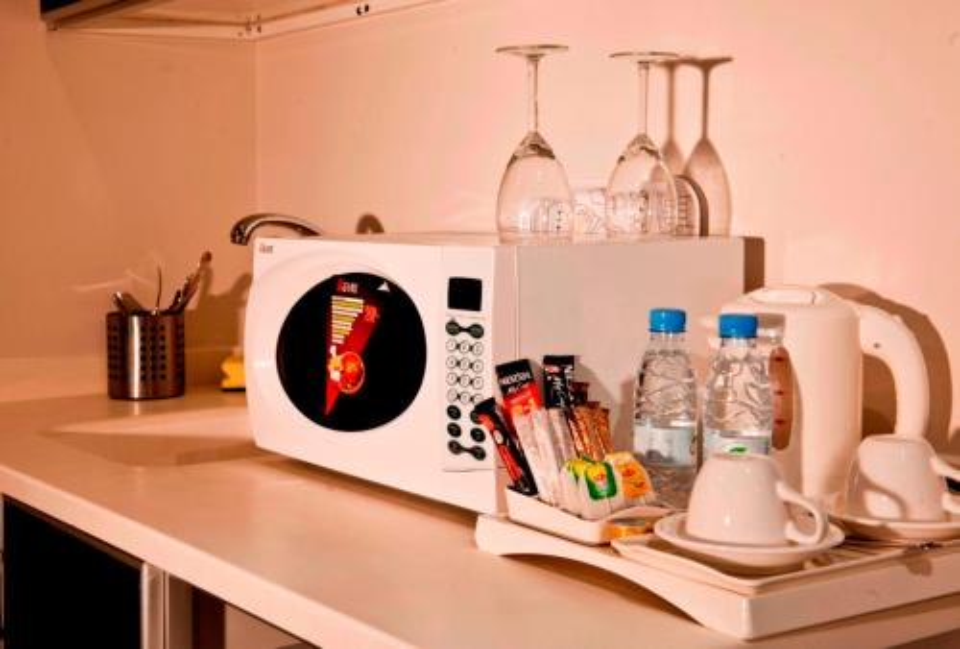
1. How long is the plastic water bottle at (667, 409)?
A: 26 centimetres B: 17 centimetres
B
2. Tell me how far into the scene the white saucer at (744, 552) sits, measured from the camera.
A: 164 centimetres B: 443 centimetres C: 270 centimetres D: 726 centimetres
A
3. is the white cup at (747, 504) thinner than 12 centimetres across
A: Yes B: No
A
